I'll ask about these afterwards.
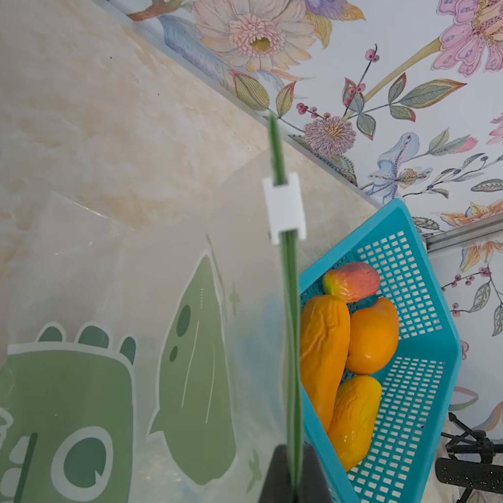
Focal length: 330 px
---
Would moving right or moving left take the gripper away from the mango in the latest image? left
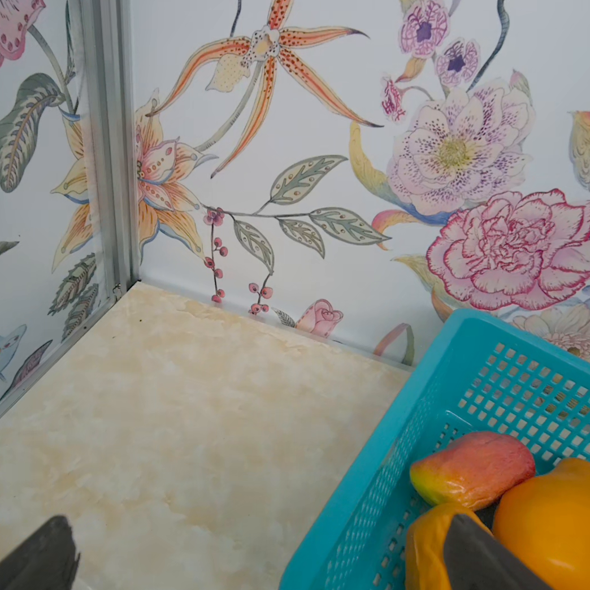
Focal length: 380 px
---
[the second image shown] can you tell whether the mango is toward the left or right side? right
